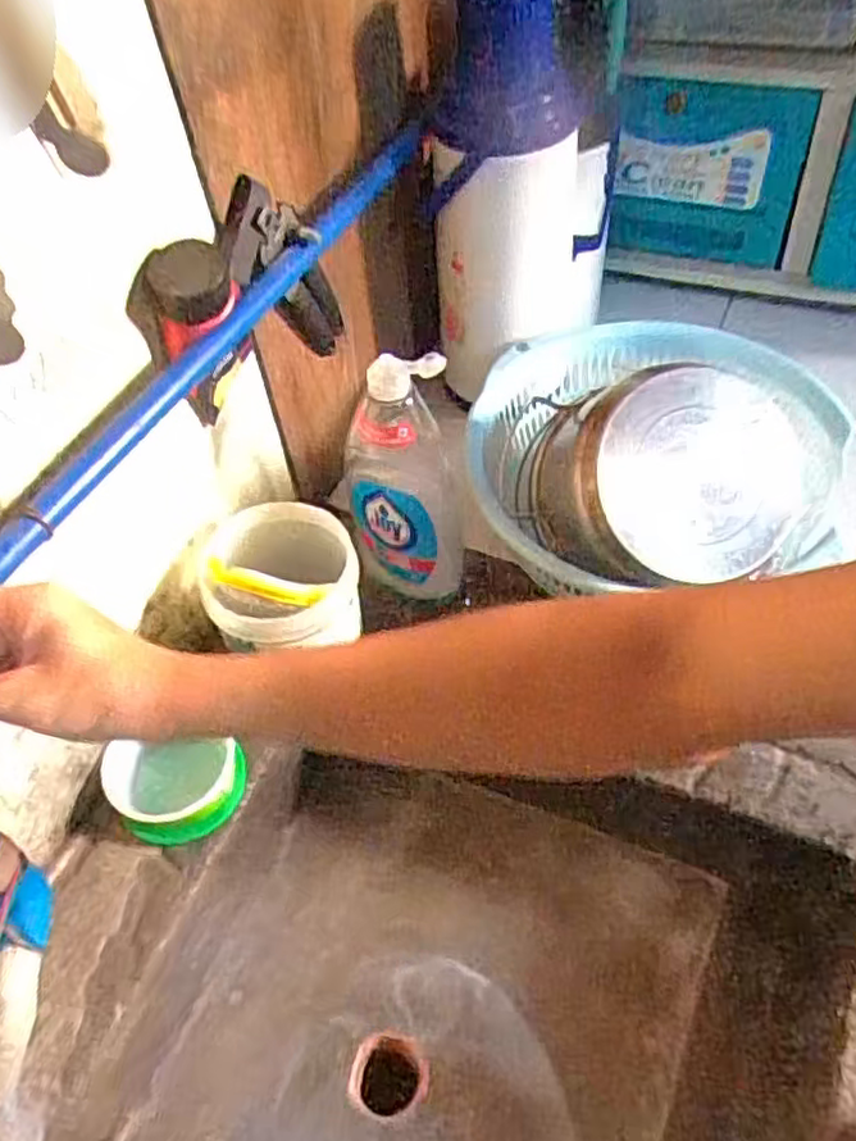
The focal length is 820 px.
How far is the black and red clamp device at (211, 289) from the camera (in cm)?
62.5
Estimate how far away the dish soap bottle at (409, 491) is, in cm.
65.5
